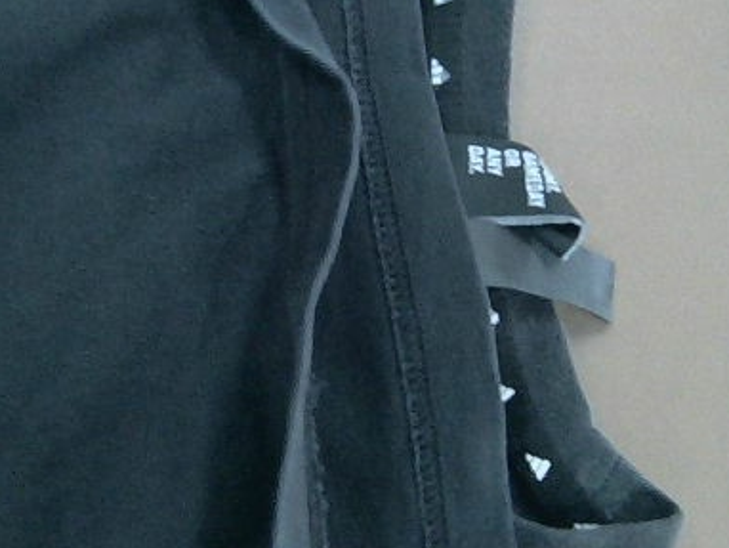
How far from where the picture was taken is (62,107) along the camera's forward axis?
0.531 ft

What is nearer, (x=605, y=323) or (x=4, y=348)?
(x=4, y=348)

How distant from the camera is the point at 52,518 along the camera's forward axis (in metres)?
0.15

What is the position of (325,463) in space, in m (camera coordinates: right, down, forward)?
(-0.008, 0.037, 0.175)

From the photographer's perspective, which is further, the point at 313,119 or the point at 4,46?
the point at 313,119

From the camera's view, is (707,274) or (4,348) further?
(707,274)

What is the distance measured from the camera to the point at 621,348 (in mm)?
221

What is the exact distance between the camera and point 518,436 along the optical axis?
199mm

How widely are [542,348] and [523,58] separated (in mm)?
72

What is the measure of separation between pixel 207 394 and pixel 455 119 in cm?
8.4

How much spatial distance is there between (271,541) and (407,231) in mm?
66

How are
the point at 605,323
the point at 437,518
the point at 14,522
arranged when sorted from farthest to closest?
the point at 605,323 > the point at 437,518 > the point at 14,522

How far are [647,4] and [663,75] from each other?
0.064 feet

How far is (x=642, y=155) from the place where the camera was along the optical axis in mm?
231

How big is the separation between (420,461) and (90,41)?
10.3 cm

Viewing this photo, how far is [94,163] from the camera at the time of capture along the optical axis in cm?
16.3

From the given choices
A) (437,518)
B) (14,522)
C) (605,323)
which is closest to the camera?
(14,522)

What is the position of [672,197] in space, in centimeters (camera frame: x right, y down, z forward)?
(8.1, -2.0, 23.4)

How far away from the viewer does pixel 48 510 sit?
0.15m

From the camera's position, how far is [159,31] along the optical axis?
0.17 meters

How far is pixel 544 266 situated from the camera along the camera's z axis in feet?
0.67

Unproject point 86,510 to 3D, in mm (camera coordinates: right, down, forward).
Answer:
(-49, 42, 155)

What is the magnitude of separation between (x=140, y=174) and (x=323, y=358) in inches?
1.99
